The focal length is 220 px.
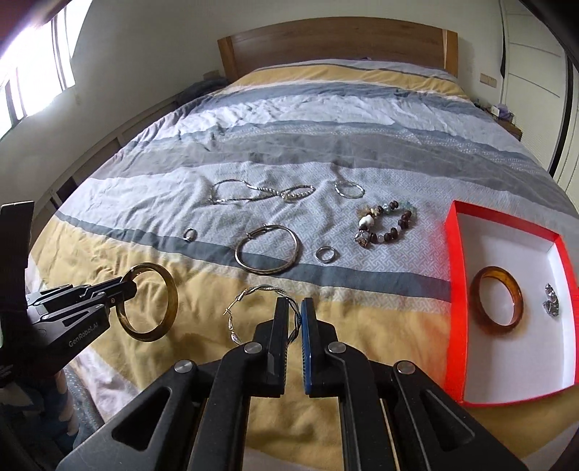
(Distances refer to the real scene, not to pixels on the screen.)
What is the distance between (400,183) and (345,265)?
0.163 m

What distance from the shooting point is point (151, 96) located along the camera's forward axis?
1225mm

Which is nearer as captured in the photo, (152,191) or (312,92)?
(152,191)

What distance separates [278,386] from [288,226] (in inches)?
8.45

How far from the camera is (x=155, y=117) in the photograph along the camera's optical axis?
52.88 inches

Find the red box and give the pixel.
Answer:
(459,296)

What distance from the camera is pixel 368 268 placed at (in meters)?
0.210

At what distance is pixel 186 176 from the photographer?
38.1cm

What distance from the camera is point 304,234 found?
252 mm

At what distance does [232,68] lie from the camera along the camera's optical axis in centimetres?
138.2

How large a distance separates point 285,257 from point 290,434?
171 mm

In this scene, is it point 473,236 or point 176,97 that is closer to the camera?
point 473,236

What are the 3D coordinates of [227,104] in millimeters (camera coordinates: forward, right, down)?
(868, -320, -676)

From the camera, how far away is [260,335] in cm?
8.7

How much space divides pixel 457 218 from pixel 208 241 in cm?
28.3

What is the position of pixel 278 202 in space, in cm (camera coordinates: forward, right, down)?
(29.6, -2.3, -5.9)

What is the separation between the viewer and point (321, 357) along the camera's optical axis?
0.072m

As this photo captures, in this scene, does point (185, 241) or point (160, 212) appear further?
point (160, 212)
